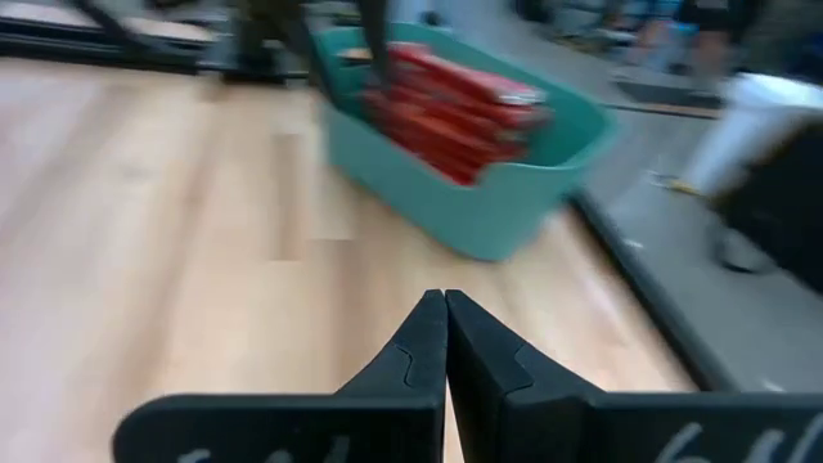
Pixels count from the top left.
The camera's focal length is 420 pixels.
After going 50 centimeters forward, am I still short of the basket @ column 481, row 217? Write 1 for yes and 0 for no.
0

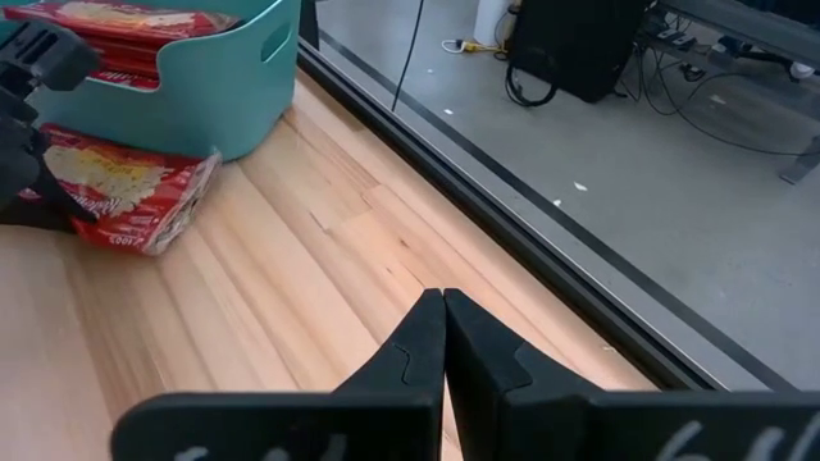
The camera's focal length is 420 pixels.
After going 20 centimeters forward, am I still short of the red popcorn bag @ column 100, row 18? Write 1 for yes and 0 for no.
1

